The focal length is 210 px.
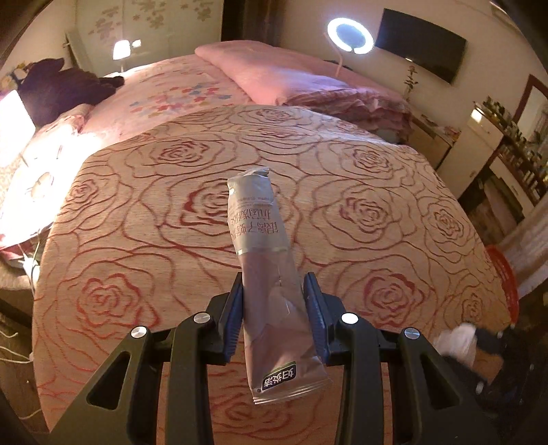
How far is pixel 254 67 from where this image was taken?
631 millimetres

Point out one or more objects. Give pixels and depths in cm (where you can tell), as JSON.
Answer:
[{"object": "bed", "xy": [343, 178], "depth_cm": 23.9}, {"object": "rose-patterned blanket", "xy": [144, 212], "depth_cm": 17.0}, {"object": "wall-mounted screen", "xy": [421, 45]}, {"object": "flattened silver tube", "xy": [264, 260], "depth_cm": 11.2}, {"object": "lit ring lamp", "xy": [349, 36]}, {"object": "folded pink quilt", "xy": [274, 75], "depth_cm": 56.8}]

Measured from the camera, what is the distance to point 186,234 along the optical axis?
16.5 cm

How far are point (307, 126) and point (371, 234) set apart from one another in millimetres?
245

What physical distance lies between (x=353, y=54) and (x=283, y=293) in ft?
9.096

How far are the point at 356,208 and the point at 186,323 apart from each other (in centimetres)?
19.6

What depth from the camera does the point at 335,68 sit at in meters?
0.918

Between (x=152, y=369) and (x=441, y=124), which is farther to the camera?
(x=441, y=124)

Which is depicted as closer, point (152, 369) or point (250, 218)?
point (152, 369)

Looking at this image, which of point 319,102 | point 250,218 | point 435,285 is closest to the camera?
point 250,218

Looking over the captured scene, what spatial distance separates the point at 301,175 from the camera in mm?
229

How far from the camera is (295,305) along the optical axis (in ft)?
0.330

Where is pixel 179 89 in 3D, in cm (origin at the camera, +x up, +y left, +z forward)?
(61.1, 41.7, 71.9)

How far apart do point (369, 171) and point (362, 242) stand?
12.5 centimetres

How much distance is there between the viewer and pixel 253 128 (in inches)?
11.53

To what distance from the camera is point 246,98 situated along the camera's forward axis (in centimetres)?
67.1

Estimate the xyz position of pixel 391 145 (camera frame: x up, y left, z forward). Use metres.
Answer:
(0.157, -0.224, 0.333)

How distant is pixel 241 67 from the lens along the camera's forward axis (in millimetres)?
677
